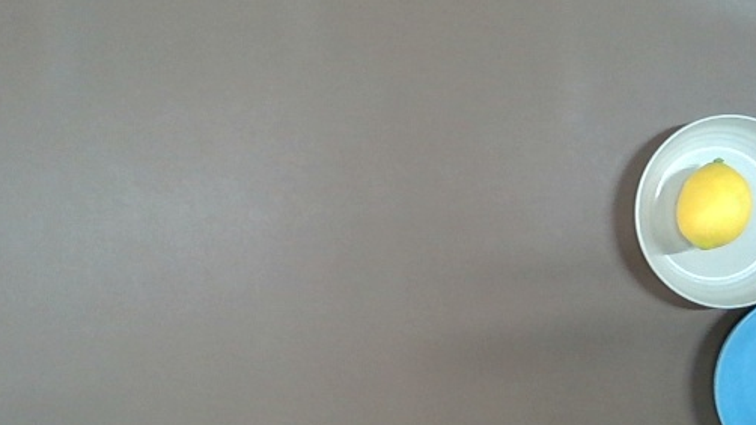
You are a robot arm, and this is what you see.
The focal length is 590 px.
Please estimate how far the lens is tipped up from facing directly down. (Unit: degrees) 3
